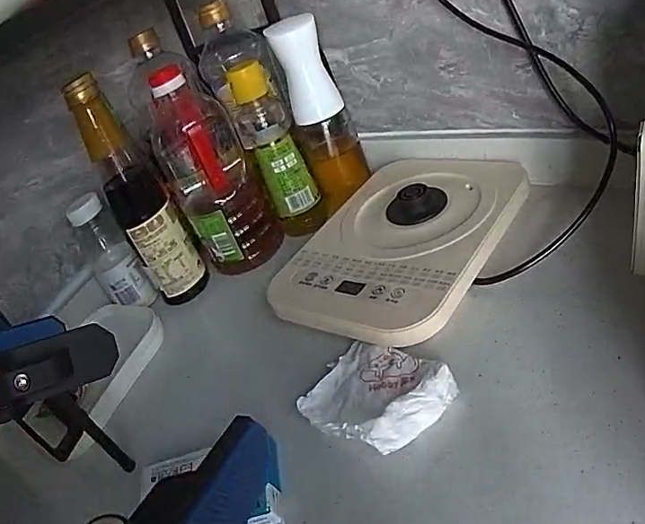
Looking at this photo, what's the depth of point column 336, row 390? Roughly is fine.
~39 centimeters.

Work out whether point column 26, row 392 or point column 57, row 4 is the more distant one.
Point column 57, row 4.

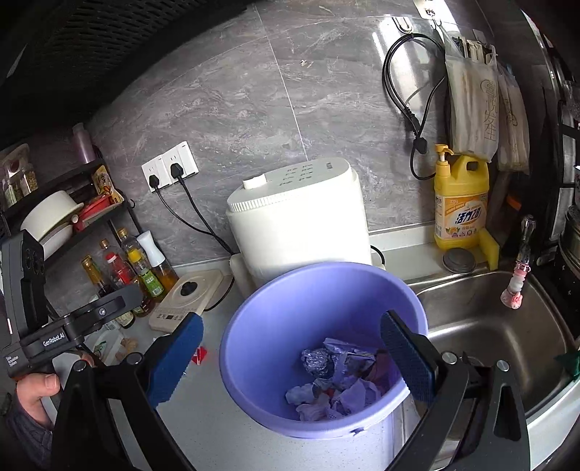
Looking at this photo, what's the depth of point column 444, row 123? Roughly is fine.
~34 centimeters.

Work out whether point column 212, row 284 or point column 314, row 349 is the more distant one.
Point column 212, row 284.

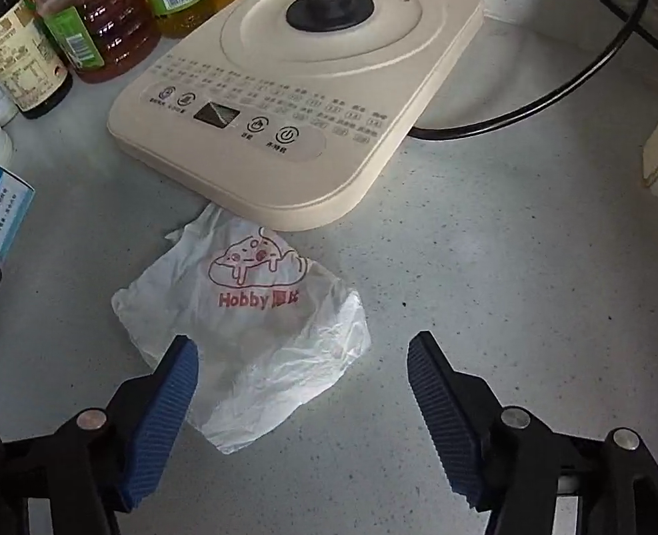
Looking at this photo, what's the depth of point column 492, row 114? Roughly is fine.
~20 centimeters.

